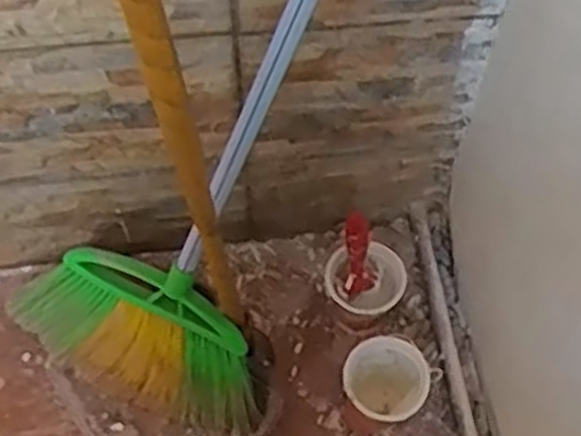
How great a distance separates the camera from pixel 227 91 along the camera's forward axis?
0.795 metres

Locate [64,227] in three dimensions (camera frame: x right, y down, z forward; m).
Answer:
(-0.267, 0.011, 0.953)

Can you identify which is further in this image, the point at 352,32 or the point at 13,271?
the point at 13,271

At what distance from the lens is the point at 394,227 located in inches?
40.41

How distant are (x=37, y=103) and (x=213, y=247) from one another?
0.235m

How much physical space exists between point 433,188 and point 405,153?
0.083m

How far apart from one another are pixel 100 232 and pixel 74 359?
0.154m

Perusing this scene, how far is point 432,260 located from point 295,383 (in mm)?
226

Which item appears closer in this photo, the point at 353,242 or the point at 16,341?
the point at 353,242

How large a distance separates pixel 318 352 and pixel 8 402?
0.365 metres

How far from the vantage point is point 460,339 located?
3.128 ft

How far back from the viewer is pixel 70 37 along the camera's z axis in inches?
27.70

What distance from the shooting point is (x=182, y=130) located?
1.796 ft

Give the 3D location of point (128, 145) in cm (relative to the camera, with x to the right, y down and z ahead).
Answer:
(-17.2, -7.8, 85.1)

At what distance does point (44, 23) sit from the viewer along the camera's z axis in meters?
0.689

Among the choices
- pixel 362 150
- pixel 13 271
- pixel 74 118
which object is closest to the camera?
pixel 74 118

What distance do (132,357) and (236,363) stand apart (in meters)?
0.131

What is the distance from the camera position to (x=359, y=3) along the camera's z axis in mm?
704

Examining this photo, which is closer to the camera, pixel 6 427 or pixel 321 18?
pixel 321 18

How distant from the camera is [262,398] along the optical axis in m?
0.876

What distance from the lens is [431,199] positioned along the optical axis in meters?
0.984

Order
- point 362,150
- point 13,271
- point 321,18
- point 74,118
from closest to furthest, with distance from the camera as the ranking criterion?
point 321,18, point 74,118, point 362,150, point 13,271

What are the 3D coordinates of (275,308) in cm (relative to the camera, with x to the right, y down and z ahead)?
(-1.8, 11.2, 98.8)
